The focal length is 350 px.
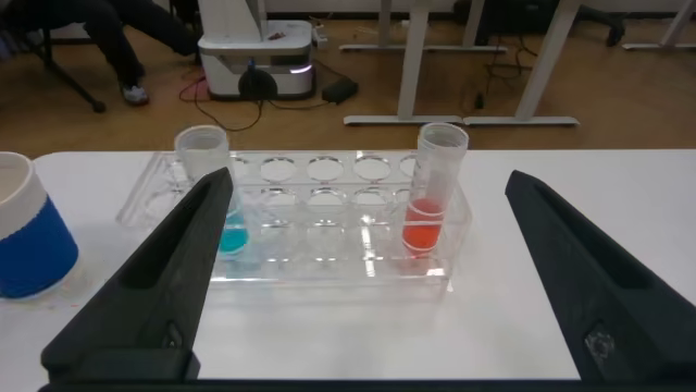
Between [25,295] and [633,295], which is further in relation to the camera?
[25,295]

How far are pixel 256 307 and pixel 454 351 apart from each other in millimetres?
144

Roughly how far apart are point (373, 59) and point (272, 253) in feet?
7.408

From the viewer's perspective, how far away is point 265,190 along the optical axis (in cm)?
26.8

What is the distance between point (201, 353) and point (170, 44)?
7.505 ft

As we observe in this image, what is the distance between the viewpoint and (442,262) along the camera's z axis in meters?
0.287

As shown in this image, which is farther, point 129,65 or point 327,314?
point 129,65

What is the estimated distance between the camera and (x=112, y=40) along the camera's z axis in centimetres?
163.4

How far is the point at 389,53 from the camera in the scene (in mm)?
2394

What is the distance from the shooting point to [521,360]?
23.4 centimetres

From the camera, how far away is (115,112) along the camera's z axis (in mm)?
1830

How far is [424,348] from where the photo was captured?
9.45 inches

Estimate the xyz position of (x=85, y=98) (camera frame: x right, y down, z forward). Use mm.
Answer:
(-1298, -488, 1757)

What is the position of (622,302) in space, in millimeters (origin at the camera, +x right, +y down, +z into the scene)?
(62, 24, 77)

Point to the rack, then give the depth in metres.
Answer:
(325, 235), 0.302 metres

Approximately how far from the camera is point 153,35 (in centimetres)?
200.6

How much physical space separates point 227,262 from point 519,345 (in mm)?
227

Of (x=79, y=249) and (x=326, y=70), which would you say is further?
(x=326, y=70)
